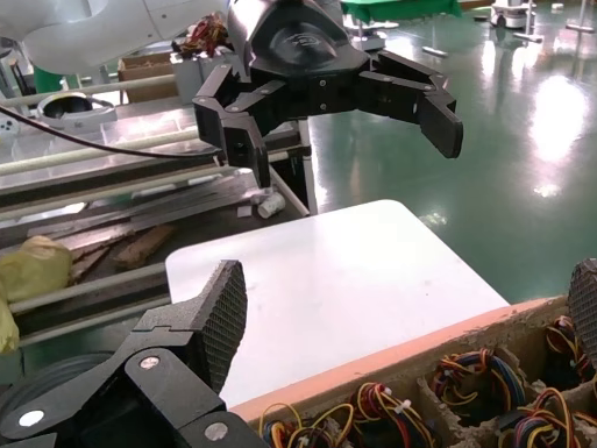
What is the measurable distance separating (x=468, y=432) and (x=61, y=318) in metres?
1.406

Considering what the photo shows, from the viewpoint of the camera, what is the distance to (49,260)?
1.597 m

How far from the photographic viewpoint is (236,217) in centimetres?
191.9

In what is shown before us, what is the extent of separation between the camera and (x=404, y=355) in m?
0.466

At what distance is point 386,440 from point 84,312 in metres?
1.322

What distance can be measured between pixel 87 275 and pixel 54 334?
0.207m

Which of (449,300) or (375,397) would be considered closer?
(375,397)

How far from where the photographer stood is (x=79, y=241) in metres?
1.858

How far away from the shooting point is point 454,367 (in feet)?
1.441

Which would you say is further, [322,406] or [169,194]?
[169,194]

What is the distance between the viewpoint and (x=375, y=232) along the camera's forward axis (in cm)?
116.6

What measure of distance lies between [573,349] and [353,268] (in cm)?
61.5

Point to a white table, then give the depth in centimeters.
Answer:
(329, 278), 103.4 centimeters

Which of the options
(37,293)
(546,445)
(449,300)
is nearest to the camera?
(546,445)

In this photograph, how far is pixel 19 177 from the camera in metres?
1.389

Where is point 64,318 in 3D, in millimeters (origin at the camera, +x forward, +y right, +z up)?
(1545, -660, -272)

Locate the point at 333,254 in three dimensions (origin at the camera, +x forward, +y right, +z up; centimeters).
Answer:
(111.2, 7.9, -6.6)

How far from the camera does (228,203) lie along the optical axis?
6.537 ft
